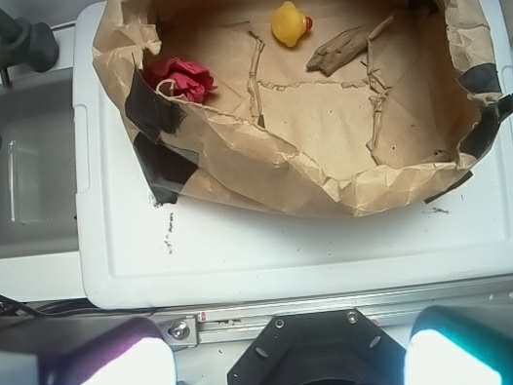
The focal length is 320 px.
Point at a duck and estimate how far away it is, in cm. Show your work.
Pixel: (291, 24)
Edge pixels: (274, 11), (302, 37)
Size in pixels = √((302 − 274)² + (37 − 11)²) = 38 px
Actual size ≈ 3.4 cm
Distance = focal length × actual size ÷ size in pixels = 320 × 3.4 ÷ 38 = 28.6 cm
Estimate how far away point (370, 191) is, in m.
0.18
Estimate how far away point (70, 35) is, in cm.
30.0
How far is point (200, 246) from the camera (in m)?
0.28
